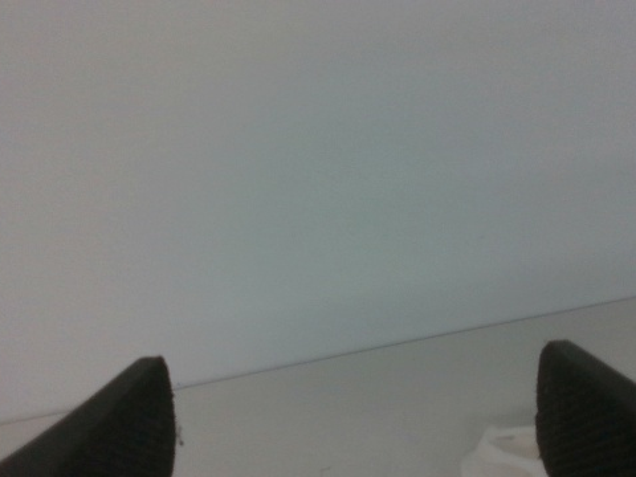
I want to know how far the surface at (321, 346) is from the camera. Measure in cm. around 57.7 centimetres
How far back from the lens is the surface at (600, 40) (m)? around 0.476 metres
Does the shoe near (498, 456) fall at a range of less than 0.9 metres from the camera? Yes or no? yes
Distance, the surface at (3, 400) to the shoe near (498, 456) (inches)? around 17.2 inches
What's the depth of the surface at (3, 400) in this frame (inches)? around 21.9 inches
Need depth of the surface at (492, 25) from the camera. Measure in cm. around 45.7 centimetres
